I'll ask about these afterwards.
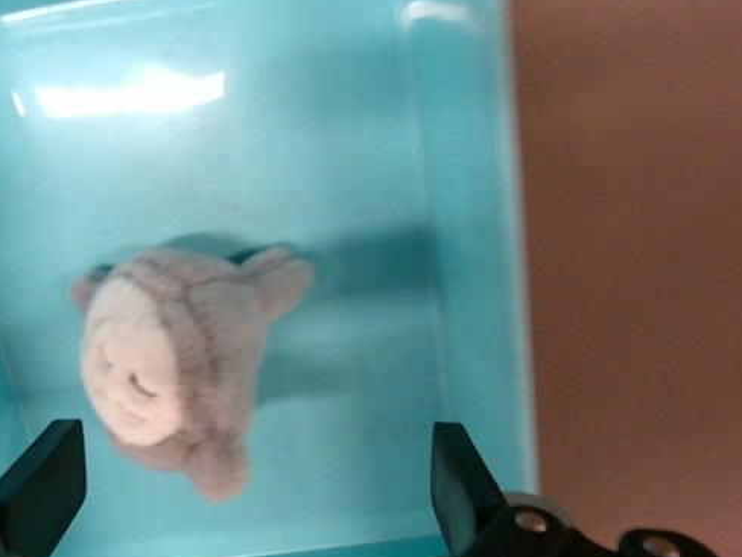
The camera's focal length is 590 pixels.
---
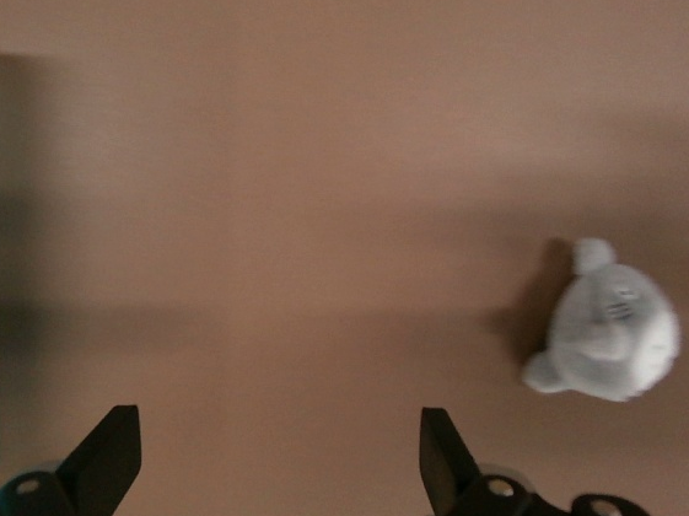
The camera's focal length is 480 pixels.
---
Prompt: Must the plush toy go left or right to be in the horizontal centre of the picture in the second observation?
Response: left

